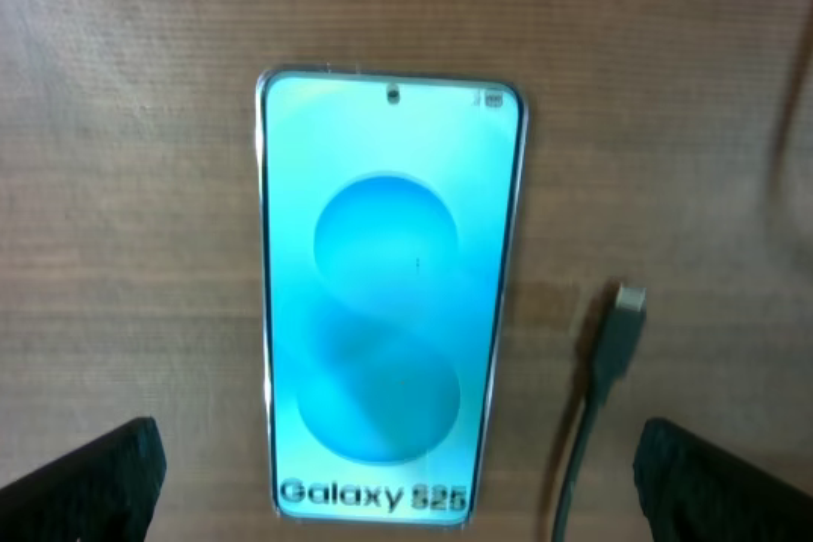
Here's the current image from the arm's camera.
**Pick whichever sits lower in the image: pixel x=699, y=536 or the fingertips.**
Pixel x=699, y=536 is lower in the image.

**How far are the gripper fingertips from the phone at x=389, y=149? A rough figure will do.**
Distance is 3 in.

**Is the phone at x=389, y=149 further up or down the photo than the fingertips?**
The phone at x=389, y=149 is further up in the photo.

